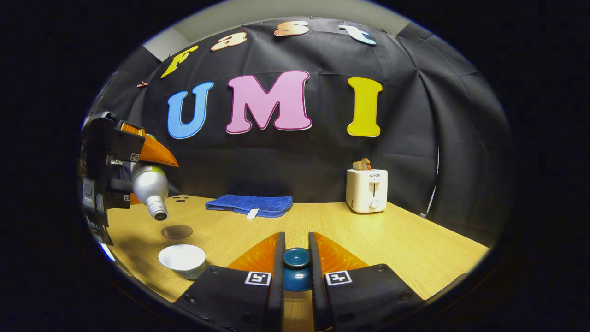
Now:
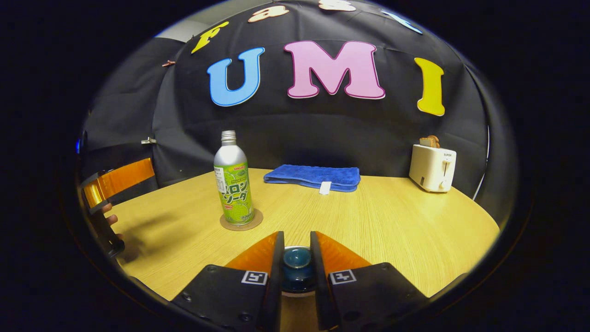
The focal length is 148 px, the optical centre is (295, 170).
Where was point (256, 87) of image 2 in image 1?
[202, 122]
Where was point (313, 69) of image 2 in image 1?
[248, 105]
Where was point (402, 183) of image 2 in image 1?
[335, 207]
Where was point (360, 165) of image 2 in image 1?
[294, 193]
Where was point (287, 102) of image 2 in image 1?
[226, 137]
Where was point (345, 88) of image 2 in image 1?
[273, 122]
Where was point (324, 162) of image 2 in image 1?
[263, 192]
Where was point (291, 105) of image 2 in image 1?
[229, 140]
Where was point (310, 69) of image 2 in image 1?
[246, 105]
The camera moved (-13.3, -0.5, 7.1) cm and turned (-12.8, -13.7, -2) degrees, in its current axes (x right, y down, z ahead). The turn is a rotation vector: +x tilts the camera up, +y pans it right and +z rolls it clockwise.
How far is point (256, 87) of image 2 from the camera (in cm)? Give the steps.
Same point in image 1: (202, 122)
Lens distortion: too large to triangulate
Depth ≈ 53.7 cm
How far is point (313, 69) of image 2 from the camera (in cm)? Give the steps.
Same point in image 1: (248, 105)
Lens distortion: too large to triangulate
Depth ≈ 45.6 cm
